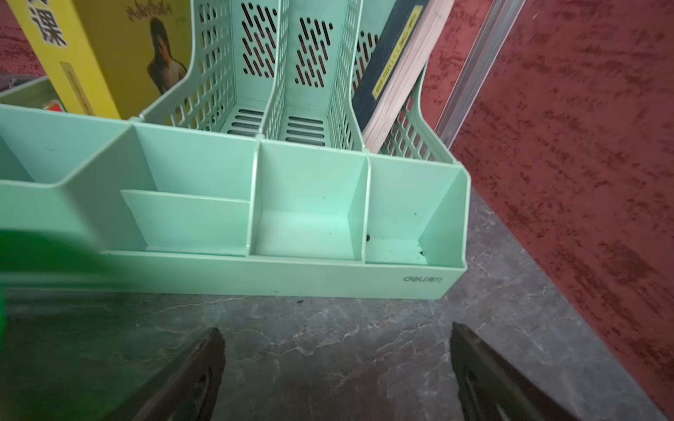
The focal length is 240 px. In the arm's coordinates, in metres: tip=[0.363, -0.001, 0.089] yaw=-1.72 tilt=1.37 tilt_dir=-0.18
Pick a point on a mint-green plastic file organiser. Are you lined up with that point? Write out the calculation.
Mint-green plastic file organiser: pixel (310, 189)
Spot straight below the gripper: (315, 402)
Error right in the picture ≈ -0.019 m
Error up in the picture ≈ 0.117 m
Picture right, in the arm's axes = (cos(yaw), sin(yaw)) = (cos(-1.72), sin(-1.72)) = (-0.149, -0.989)
Picture up, in the arm's axes = (-sin(yaw), cos(yaw)) = (0.989, -0.149)
Move = error right × picture right + error up × picture up = -0.019 × (-0.149, -0.989) + 0.117 × (0.989, -0.149) = (0.119, 0.001) m
Goal = tip + move = (0.363, -0.001) + (0.119, 0.001) = (0.482, 0.000) m
Length of the move = √(0.119² + 0.001²) = 0.119 m
Lined up (within 0.02 m)? 0.119 ≥ 0.02, so no
